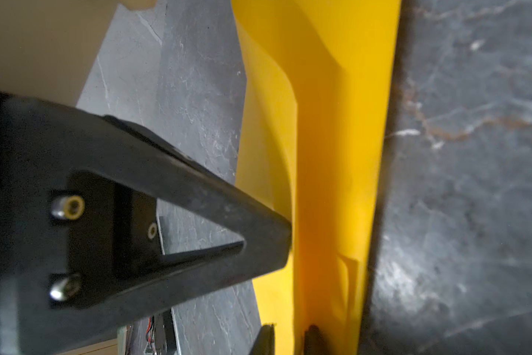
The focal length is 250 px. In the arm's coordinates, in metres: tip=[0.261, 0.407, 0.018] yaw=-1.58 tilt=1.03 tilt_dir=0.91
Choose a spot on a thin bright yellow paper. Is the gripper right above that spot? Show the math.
Thin bright yellow paper: pixel (331, 6)
Spot straight below the gripper: (297, 333)
Offset right in the image ~ 0.025 m
Offset up in the image ~ 0.108 m
Image right, in the arm's axes = (cos(yaw), sin(yaw)) = (cos(-1.58), sin(-1.58)) = (-0.009, -1.000)
Image up, in the arm's axes = (-sin(yaw), cos(yaw)) = (1.000, -0.009)
Move = offset right * image right + offset up * image up = 0.025 * (-0.009, -1.000) + 0.108 * (1.000, -0.009) = (0.108, -0.026) m
Target = tip + move = (0.261, 0.407) + (0.108, -0.026) = (0.369, 0.381) m
Length of the move = sqrt(0.108**2 + (-0.026)**2) = 0.111 m
Lined up (within 0.02 m)? 0.111 >= 0.02, so no
